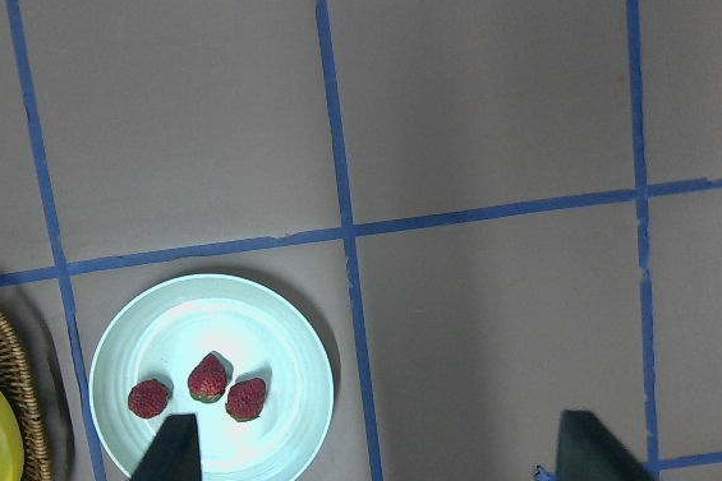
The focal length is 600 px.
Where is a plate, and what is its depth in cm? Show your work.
Position in the image: (189, 317)
Edges: (102, 338), (322, 438)
Size in the image = √((322 - 102)² + (438 - 338)²) = 242 px
Real size ≈ 19.4 cm
Distance = focal length · real size / size in the image = 600 · 19.4 / 242 = 48.1 cm
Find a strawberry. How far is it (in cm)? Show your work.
Position in the image: (210, 378)
Edges: (194, 397), (222, 366)
Size in the image = √((222 - 194)² + (397 - 366)²) = 42 px
Real size ≈ 3.3 cm
Distance = focal length · real size / size in the image = 600 · 3.3 / 42 = 47.1 cm
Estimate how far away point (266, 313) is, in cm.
48.3
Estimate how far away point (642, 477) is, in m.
0.112
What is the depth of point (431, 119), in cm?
47.3
